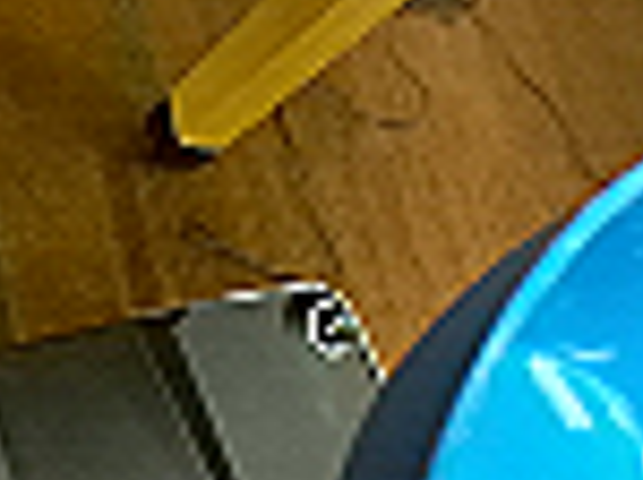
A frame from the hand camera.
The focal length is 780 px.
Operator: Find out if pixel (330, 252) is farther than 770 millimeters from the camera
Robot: yes
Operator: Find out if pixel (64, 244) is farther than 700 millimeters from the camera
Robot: yes
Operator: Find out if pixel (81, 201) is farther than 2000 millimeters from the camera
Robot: no
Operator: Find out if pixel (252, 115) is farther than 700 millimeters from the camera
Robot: yes
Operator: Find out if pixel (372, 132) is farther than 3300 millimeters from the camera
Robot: no
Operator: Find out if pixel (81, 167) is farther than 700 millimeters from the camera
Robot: yes
